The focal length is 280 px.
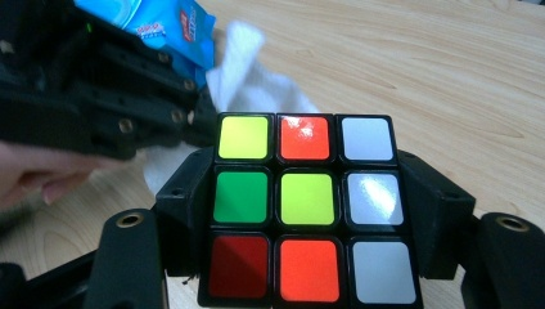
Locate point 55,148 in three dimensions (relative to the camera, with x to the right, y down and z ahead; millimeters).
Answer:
(-91, -2, 117)

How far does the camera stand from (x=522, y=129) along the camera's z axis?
0.207 meters

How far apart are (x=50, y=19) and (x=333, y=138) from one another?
0.384ft

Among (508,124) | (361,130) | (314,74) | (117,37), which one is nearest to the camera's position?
(361,130)

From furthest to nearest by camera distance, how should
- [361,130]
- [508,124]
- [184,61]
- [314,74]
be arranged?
1. [314,74]
2. [184,61]
3. [508,124]
4. [361,130]

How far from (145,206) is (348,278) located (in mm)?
185

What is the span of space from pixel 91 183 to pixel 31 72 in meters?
0.158

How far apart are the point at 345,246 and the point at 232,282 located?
0.104ft

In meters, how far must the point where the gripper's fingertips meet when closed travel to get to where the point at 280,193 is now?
0.031

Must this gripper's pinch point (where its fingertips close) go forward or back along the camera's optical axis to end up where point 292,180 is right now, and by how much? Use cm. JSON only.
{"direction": "back", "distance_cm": 2.9}

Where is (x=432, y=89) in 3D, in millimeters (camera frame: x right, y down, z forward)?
(141, -57, 243)

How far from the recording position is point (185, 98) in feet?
0.464

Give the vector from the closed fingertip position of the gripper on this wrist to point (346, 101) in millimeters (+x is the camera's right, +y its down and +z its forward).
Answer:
(58, -54, 138)

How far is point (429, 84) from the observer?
0.247 metres

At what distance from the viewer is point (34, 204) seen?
0.232 meters

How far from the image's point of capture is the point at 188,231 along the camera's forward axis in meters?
0.068

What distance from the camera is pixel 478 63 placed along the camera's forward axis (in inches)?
10.00

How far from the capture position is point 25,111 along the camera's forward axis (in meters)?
0.100

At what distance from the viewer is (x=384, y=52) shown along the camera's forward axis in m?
0.282

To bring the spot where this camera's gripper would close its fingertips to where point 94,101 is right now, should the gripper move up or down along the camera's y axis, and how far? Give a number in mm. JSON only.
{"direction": "up", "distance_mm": 28}

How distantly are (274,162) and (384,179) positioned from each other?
34mm

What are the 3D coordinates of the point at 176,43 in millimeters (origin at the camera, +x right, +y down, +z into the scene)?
(-84, -98, 245)

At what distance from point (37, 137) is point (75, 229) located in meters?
0.133

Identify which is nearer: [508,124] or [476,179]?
[476,179]

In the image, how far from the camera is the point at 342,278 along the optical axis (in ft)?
0.237

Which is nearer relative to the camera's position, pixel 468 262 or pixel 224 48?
pixel 468 262
